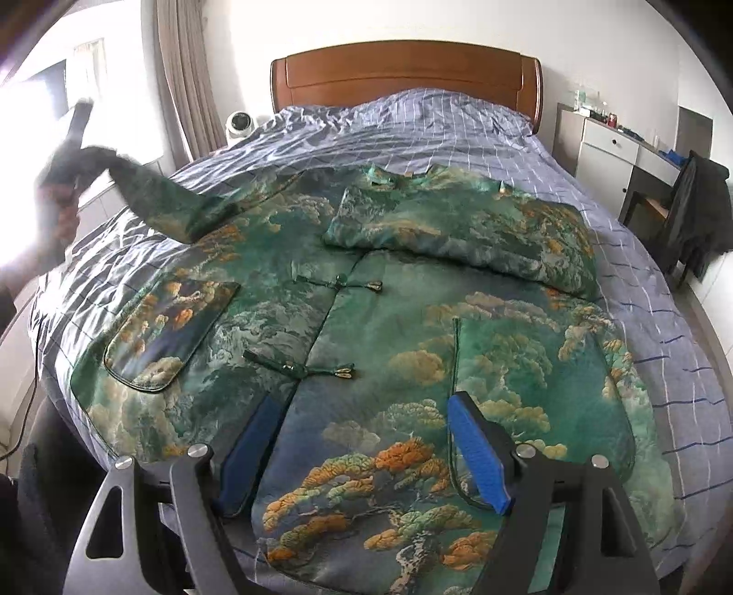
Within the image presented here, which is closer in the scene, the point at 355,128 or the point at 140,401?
the point at 140,401

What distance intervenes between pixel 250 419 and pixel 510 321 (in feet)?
0.65

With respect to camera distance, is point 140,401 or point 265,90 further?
point 265,90

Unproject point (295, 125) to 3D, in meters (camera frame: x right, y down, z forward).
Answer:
(-0.368, -1.088, 1.340)

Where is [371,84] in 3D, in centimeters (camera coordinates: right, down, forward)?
(8.4, -154.9, 144.4)

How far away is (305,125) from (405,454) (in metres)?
1.73

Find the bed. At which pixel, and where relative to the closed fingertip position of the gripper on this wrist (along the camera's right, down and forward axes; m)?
[458, 128], offset (0.482, -0.941, 0.974)

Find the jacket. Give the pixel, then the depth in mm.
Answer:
[376, 366], 179 mm

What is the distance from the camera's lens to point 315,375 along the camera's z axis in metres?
0.18

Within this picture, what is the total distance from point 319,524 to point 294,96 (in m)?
2.35

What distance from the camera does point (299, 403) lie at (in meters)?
0.16

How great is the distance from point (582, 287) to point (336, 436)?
0.953 ft

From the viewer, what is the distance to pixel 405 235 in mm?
294

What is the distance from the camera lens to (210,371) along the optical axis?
0.608 ft

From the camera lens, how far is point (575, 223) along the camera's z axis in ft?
0.98

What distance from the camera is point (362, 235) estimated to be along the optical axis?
305mm

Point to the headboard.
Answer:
(403, 68)

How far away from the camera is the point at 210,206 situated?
39.0 centimetres

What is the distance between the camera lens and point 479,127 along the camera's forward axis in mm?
1088

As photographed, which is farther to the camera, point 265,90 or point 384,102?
point 265,90
